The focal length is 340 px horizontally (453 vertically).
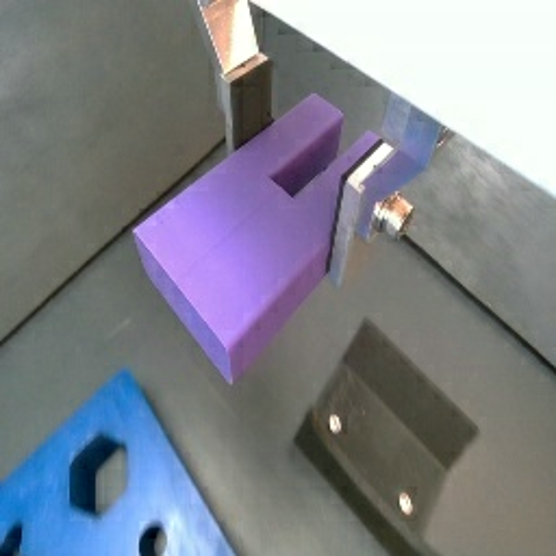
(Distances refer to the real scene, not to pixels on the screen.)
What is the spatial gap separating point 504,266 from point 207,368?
1.068 ft

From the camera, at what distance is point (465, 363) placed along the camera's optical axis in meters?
0.35

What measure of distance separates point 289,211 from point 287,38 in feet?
1.24

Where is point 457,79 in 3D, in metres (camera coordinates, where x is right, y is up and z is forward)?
(0.035, 0.028, 0.063)

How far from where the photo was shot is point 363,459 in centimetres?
30.3

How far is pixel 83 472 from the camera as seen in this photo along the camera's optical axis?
0.26 meters

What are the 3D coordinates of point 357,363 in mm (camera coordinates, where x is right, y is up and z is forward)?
(84, -61, 332)

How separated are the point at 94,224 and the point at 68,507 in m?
0.21

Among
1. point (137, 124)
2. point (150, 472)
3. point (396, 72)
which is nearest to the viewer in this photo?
point (396, 72)

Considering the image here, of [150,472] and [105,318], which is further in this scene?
[105,318]

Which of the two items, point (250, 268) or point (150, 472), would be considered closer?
point (250, 268)

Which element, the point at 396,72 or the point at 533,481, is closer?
the point at 396,72

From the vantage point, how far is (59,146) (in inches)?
13.05

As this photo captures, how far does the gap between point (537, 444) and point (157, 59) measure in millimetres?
495

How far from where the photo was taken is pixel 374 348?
322mm

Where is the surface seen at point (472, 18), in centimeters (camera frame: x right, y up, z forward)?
(3.4, 3.4, 5.8)

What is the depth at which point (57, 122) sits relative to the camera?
0.33 meters

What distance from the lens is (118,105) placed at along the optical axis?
360mm

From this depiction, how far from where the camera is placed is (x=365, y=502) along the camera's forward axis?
0.29 meters

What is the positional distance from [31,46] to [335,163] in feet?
1.05

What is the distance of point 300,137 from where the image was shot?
0.534 feet

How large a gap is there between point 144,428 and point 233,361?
0.18 meters

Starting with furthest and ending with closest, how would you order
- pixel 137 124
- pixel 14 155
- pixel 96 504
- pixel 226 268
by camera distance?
1. pixel 137 124
2. pixel 14 155
3. pixel 96 504
4. pixel 226 268
